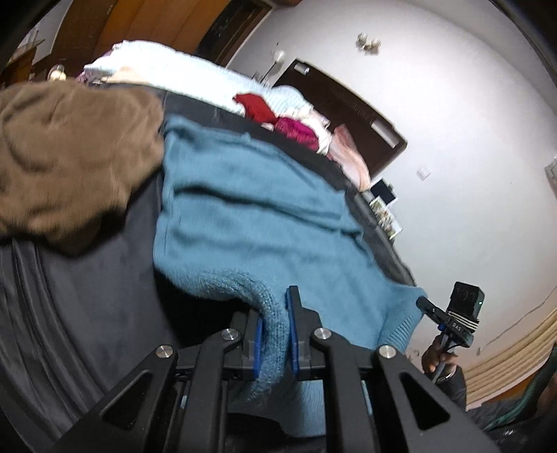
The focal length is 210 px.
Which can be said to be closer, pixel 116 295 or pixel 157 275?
pixel 116 295

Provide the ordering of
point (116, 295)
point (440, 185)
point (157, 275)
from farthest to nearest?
point (440, 185) > point (157, 275) > point (116, 295)

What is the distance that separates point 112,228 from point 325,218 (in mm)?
399

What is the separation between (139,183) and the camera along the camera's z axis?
0.217 metres

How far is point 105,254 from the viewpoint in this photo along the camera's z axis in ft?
0.549

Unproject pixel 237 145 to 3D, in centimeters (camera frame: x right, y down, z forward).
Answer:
(-8.0, -20.2, 43.4)

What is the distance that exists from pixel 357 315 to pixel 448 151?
5.501ft

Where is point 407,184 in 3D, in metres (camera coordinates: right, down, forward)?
(1.067, -0.424, 1.434)

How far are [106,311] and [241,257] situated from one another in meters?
0.174

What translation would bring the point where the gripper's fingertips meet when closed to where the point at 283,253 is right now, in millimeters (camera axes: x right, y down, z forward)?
(15, -11, 191)

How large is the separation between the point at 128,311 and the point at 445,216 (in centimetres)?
181.9

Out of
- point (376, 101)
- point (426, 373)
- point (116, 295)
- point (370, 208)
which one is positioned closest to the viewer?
point (116, 295)

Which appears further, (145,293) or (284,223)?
(284,223)

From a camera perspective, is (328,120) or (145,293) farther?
(328,120)

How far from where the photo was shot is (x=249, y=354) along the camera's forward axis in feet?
0.241

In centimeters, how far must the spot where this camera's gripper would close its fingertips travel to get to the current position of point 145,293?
13.5

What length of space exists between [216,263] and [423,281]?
67.50 inches

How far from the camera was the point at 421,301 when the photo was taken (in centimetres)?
29.3

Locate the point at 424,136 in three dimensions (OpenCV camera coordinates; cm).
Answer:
(122.5, -82.2, 126.6)

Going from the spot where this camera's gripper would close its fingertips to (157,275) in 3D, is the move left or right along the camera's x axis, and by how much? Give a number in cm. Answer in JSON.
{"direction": "left", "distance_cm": 12.0}

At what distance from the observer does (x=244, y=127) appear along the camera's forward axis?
0.548 meters

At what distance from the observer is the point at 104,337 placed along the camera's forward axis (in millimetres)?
126

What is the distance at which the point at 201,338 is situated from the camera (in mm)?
184

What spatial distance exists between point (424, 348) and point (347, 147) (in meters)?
1.866

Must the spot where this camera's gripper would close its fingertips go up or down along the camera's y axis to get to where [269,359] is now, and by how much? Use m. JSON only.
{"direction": "down", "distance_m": 0.022}

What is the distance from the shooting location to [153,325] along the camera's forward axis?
164 millimetres

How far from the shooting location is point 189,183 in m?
0.264
